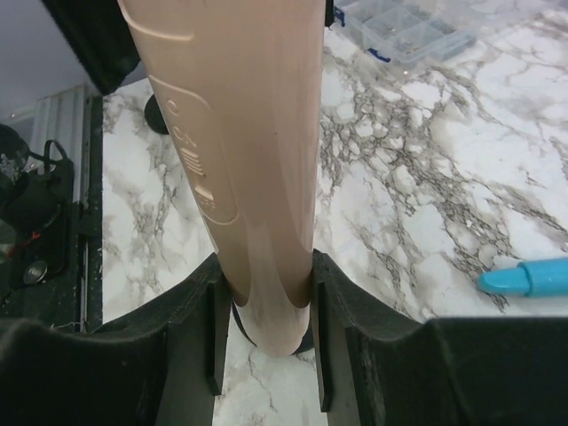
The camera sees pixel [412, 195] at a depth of 38.3 centimetres.
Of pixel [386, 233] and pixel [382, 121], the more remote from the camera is pixel [382, 121].
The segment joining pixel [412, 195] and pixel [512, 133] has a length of 14.6 centimetres.
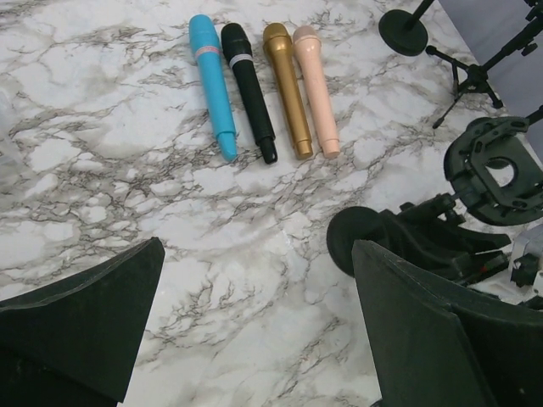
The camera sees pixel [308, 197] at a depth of 50.1 centimetres.
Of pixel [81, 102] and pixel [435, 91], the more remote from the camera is pixel [435, 91].
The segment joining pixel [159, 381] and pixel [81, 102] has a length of 37.6 centimetres.
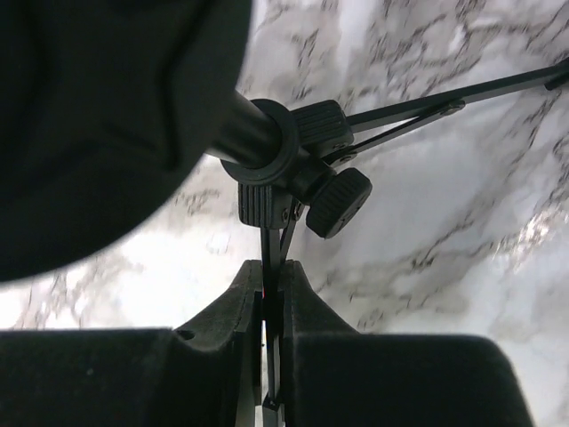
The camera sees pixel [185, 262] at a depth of 19.1 centimetres.
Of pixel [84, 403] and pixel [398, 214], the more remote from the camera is pixel [398, 214].
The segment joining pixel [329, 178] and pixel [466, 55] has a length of 8.9 centimetres.
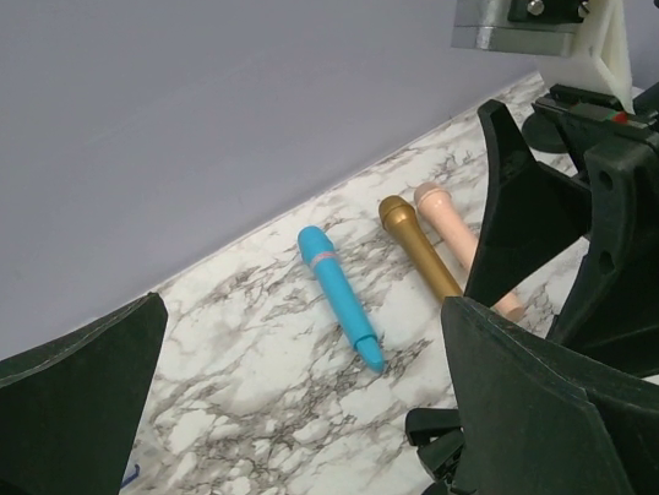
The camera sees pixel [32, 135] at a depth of 54.1 centimetres.
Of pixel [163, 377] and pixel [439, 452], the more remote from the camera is pixel [163, 377].
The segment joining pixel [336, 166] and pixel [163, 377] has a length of 41.0 centimetres.
